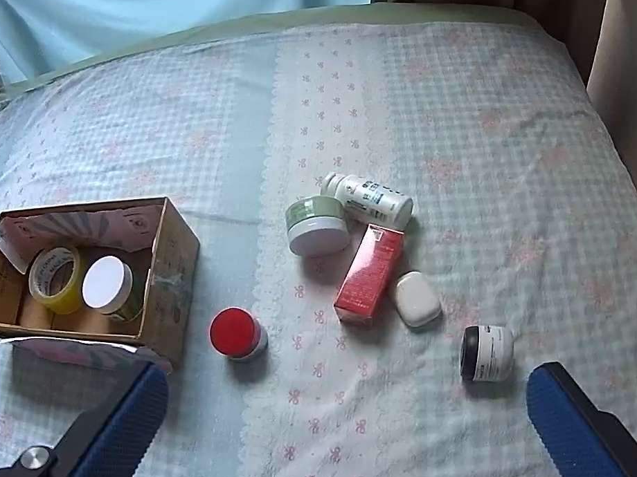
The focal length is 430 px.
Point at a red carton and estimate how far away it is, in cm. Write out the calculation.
Location: (365, 283)
Edge pixels: (349, 322), (387, 228)
Span in the image = √((387 - 349)² + (322 - 228)²) = 101 px
Actual span ≈ 11.0 cm
Depth = focal length · actual span / span in the image = 430 · 11.0 / 101 = 46.8 cm
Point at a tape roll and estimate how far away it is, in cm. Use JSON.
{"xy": [57, 267], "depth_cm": 51.8}
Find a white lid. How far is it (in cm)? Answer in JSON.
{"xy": [107, 283], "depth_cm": 44.3}
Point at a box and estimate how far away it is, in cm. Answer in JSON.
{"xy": [145, 220], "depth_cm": 47.0}
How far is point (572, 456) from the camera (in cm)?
8.2
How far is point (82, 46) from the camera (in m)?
0.986
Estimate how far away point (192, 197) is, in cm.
55.4
